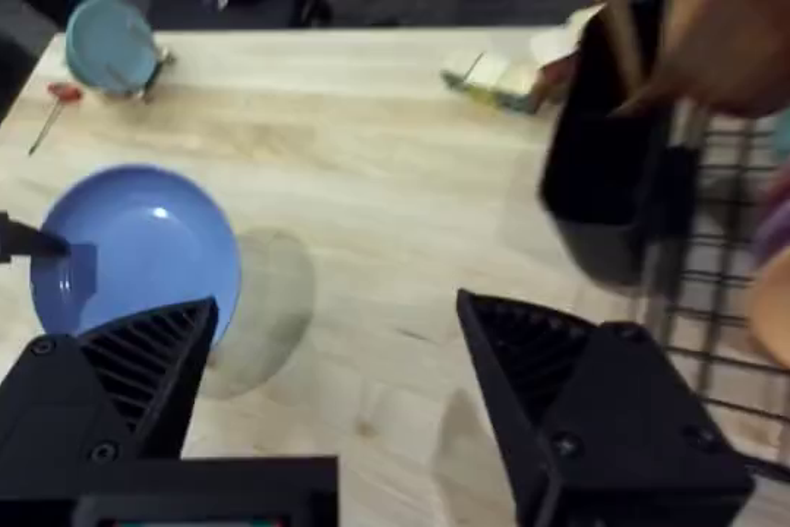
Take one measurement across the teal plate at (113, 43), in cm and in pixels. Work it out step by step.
Physical size: about 11.2 cm
Opposite edges: (66, 46), (154, 46)
Size in pixels = 154 - 66 = 88 px
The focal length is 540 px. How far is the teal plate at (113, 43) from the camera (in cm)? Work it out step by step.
Distance from the camera = focal length * physical size / size in pixels = 540 * 11.2 / 88 = 68.7 cm
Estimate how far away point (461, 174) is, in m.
0.48
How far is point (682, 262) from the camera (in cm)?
37.5
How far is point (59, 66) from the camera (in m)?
0.89
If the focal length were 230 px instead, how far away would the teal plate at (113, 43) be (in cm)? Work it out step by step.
Distance from the camera = focal length * physical size / size in pixels = 230 * 11.2 / 88 = 29.3 cm
